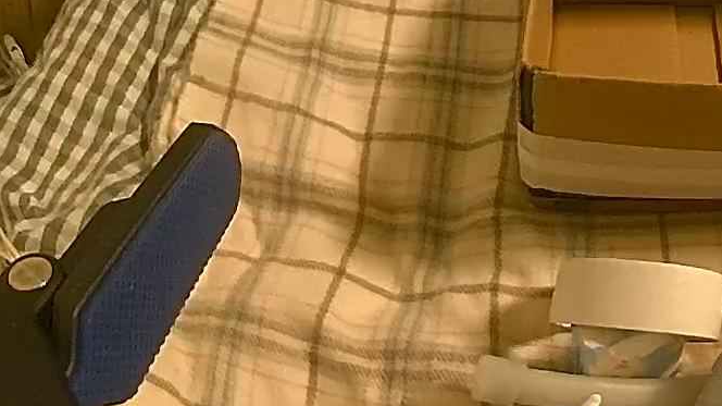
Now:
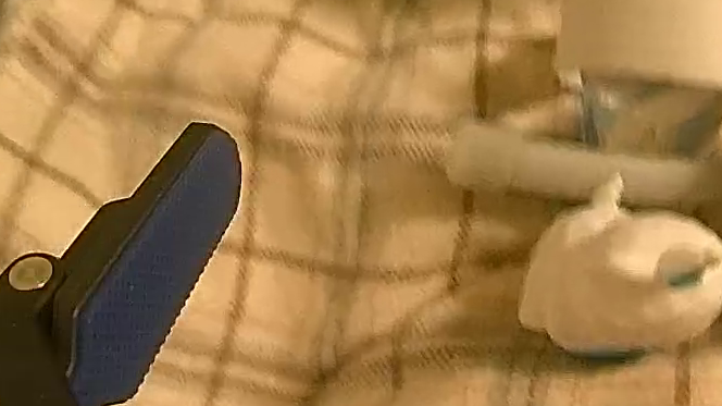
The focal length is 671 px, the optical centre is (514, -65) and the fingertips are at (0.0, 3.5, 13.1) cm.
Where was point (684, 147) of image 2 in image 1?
[650, 372]
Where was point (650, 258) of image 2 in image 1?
out of view
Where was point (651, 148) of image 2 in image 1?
[624, 374]
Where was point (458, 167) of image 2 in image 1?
[477, 386]
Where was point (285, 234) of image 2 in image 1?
out of view
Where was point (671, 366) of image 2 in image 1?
out of view
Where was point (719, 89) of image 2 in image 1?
[674, 335]
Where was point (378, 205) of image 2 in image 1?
out of view
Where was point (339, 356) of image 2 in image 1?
out of view
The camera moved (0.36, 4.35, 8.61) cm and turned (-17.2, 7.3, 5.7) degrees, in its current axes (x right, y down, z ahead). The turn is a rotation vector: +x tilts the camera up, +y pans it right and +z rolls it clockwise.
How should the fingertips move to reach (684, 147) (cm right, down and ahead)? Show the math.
Same point in image 1: (650, 372)
Lens distortion: too large to triangulate
Depth by eye ~ 19.2 cm
Right of the camera ~ 5.2 cm
Down from the camera ~ 6.4 cm
Offset = (right, down, depth) - fingertips = (5.2, 6.4, 19.2) - (0.0, 3.5, 13.1) = (5.2, 2.9, 6.1) cm
Between the fingers? no
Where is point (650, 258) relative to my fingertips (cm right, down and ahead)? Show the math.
Same point in image 1: out of view, so can't triangulate
Depth by eye ~ 14.8 cm
Right of the camera ~ 3.3 cm
Down from the camera ~ 7.9 cm
Offset = (right, down, depth) - fingertips = (3.3, 7.9, 14.8) - (0.0, 3.5, 13.1) = (3.3, 4.4, 1.7) cm
Between the fingers? no
